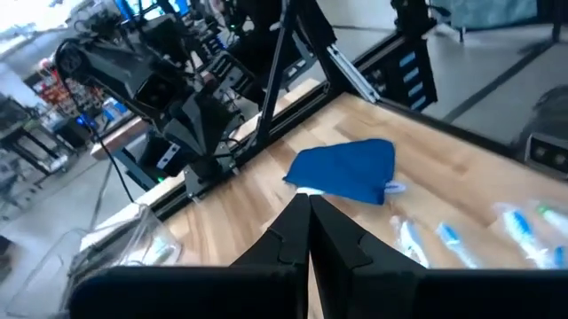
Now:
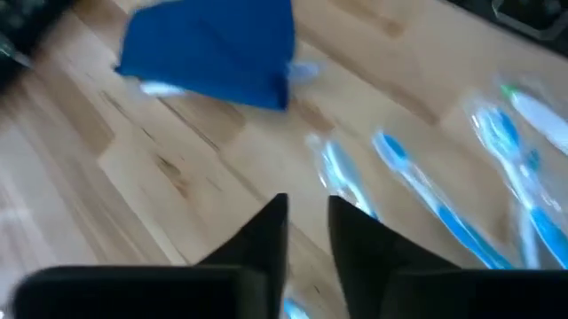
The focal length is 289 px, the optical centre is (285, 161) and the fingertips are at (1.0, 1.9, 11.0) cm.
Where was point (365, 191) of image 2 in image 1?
[426, 254]
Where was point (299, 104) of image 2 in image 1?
[392, 207]
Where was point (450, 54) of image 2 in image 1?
[500, 185]
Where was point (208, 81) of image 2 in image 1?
[336, 186]
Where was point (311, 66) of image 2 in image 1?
[401, 185]
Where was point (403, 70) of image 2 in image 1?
[465, 192]
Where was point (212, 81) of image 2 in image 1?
[339, 187]
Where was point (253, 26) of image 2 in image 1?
[368, 162]
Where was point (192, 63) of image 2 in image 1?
[328, 178]
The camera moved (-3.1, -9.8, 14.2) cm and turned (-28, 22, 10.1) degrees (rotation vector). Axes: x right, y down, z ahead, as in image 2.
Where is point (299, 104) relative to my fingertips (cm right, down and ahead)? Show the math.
Same point in image 1: (392, 207)
Lens distortion: small
With the camera's turn undone = (392, 207) rotated by (28, -22, -10.1) degrees = (271, 52)
Shift in y = 52 - 104 = -52 px
Pixels from centre = 52 - 161 = -109 px
Depth = (focal length × move down - pixels from centre × move ahead) / shift = (289 × (-9.8) - (-109) × 14.2) / (-52) = (-2832.2 - (-1547.8)) / (-52) = -1284.4 / (-52) = 24.7 cm
Right of the camera = (x - centre x) × depth / focal length = (299 - 285) × 24.7 / 289 = 1.2 cm
Down from the camera = (y - centre y) × depth / focal length = (104 - 161) × 24.7 / 289 = -4.9 cm
Offset = (right, down, depth) - fingertips = (1.2, -4.9, 24.7) - (1.0, 1.9, 11.0) = (0.2, -6.8, 13.7) cm
Between the fingers? no
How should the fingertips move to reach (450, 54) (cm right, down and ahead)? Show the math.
Same point in image 1: (500, 185)
Lens distortion: small
With the camera's turn undone = (500, 185) rotated by (28, -22, -10.1) degrees = (361, 18)
Shift in x = 361 - 450 = -89 px
Pixels from centre = 361 - 285 = 76 px
Depth = (focal length × move right - pixels from centre × move ahead) / shift = (289 × (-3.1) - 76 × 14.2) / (-89) = (-895.9 - 1079.2) / (-89) = -1975.1 / (-89) = 22.2 cm
Right of the camera ≈ 12.8 cm
Down from the camera ≈ -8.4 cm
Offset = (right, down, depth) - fingertips = (12.8, -8.4, 22.2) - (1.0, 1.9, 11.0) = (11.8, -10.3, 11.2) cm
Between the fingers? no
